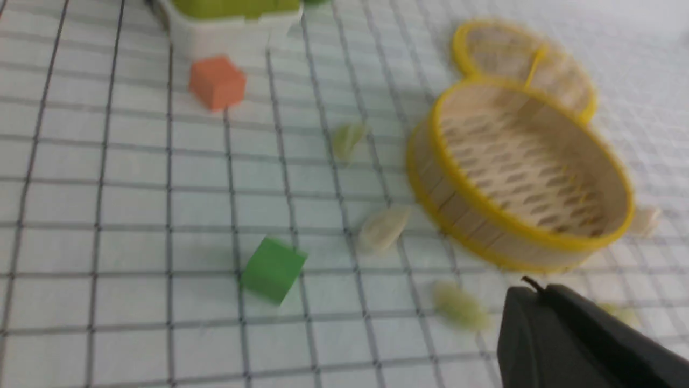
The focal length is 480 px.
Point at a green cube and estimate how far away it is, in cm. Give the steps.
Pixel: (276, 262)
Edges: (261, 294), (285, 243)
Size in pixels = sqrt((285 - 261)^2 + (294 - 243)^2) = 56 px
Actual size: about 4.3 cm
Depth = focal length * actual size / size in pixels = 480 * 4.3 / 56 = 36.9 cm
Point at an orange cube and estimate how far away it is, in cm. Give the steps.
Pixel: (216, 80)
Edges: (200, 99), (233, 66)
Size in pixels = sqrt((233 - 200)^2 + (99 - 66)^2) = 47 px
Actual size: about 4.3 cm
Depth = focal length * actual size / size in pixels = 480 * 4.3 / 47 = 43.9 cm
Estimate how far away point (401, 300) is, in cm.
39.8
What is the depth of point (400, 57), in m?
0.59
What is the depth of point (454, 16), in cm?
69.6
